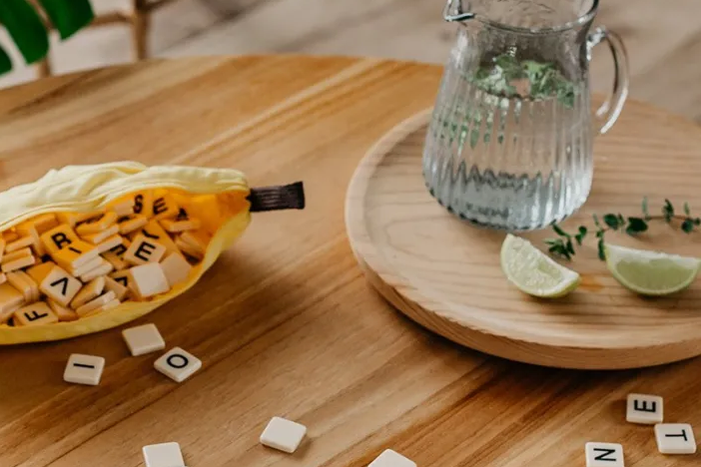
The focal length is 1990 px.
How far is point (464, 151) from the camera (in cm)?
103.9
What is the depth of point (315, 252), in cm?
106.8
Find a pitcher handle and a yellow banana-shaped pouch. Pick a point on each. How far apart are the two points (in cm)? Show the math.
Pitcher handle: pixel (619, 76), depth ~ 104.9 cm
Yellow banana-shaped pouch: pixel (76, 249), depth ~ 101.8 cm
Difference across the image ~ 29.9 cm
Depth difference = 104.9 - 101.8 = 3.1 cm
Distance = sqrt(difference across the image**2 + depth difference**2) = sqrt(29.9**2 + 3.1**2) = 30.1 cm
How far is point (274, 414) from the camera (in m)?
0.981
